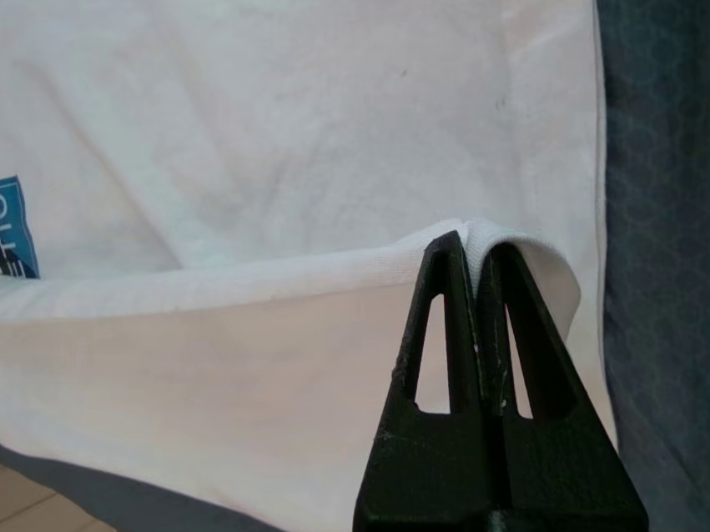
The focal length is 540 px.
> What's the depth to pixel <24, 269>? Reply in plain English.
The depth is 36.8 cm.
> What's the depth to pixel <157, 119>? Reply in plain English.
The depth is 27.1 cm.
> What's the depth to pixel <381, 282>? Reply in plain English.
The depth is 17.5 cm.
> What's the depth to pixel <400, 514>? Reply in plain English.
The depth is 6.9 cm.
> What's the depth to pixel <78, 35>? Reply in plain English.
The depth is 29.4 cm.
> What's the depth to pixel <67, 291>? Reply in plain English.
The depth is 31.9 cm.
